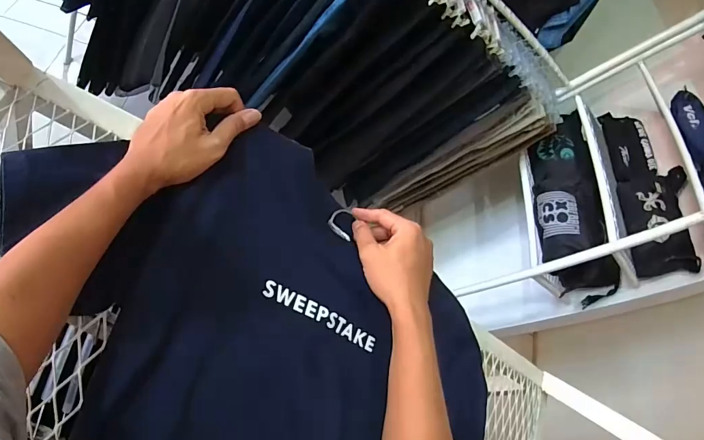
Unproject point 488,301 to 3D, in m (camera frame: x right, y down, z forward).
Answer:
(0.576, 0.318, 1.666)

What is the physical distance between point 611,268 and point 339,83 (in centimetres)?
102.9

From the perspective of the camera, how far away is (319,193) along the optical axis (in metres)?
0.484

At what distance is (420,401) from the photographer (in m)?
0.374

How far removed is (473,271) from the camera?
1940 millimetres

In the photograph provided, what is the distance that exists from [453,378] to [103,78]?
1356 millimetres

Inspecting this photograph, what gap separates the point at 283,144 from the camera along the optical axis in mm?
448

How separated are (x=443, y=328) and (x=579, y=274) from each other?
917mm

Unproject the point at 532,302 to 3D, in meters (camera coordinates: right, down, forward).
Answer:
(0.726, 0.294, 1.535)

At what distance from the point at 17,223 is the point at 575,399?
2.707ft

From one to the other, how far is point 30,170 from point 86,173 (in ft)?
0.211

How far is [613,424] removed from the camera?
0.521m

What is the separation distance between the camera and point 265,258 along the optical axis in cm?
41.1

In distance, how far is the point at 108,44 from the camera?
3.445 feet

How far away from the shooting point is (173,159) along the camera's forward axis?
13.43 inches

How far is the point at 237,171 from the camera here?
0.407 metres

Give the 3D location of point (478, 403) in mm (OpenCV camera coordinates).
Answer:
(192, 250, 541)

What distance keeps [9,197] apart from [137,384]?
20.2 centimetres
